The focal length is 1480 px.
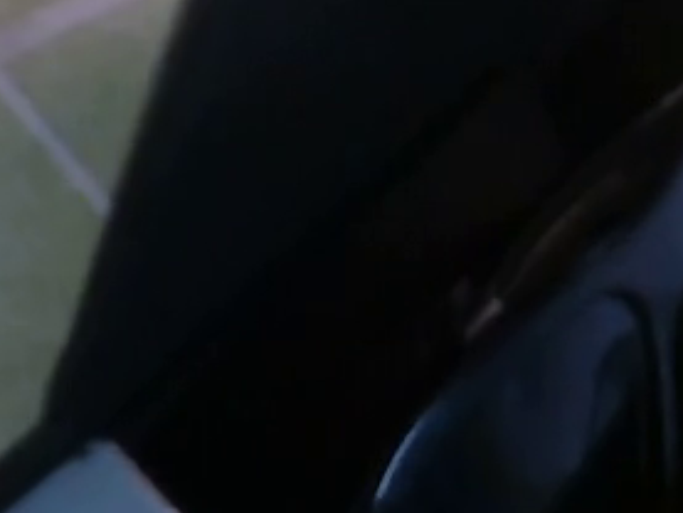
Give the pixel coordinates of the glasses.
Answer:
(597, 442)

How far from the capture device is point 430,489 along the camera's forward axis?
14.5 centimetres

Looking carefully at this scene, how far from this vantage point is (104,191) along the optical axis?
0.16 m

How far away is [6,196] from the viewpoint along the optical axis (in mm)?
149

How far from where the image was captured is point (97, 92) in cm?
16.6
